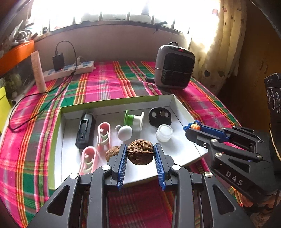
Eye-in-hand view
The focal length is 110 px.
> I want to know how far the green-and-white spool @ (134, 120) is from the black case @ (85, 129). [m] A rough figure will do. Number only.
0.08
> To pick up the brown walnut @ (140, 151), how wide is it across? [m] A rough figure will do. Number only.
0.03
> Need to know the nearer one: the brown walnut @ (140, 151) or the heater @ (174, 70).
brown walnut
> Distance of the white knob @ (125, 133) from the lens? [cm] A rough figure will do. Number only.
16
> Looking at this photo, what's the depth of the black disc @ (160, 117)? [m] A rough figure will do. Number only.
0.20
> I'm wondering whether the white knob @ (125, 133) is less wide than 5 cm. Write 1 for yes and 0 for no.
1
